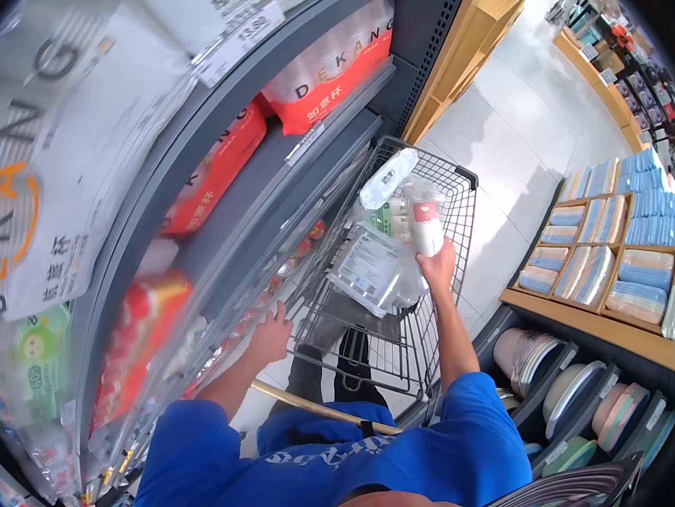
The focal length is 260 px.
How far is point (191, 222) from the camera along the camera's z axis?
444 millimetres

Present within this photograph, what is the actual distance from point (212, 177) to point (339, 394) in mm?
884

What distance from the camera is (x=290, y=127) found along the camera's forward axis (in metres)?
0.461

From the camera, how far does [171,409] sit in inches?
12.27

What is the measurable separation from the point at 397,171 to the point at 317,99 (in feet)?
1.466

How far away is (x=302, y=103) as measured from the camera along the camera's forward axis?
371 millimetres

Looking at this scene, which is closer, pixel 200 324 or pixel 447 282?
pixel 447 282

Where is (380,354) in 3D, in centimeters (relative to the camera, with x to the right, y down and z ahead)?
(21.8, 49.9, 121.7)

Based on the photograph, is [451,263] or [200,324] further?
[200,324]

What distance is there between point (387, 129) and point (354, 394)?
0.985 metres

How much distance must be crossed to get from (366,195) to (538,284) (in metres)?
1.329

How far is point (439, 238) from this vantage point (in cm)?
64.6

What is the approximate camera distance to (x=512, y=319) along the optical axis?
4.304 ft

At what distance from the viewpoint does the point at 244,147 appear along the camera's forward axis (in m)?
0.441

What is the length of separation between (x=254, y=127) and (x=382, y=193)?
44.6 centimetres

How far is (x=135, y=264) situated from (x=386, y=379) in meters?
1.198

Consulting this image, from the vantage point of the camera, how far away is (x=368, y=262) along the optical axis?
0.891 metres

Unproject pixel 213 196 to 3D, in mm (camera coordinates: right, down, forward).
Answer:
(-239, -113, 456)

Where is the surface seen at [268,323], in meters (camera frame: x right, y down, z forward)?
(-0.172, 0.175, 0.618)

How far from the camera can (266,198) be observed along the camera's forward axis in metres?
0.487
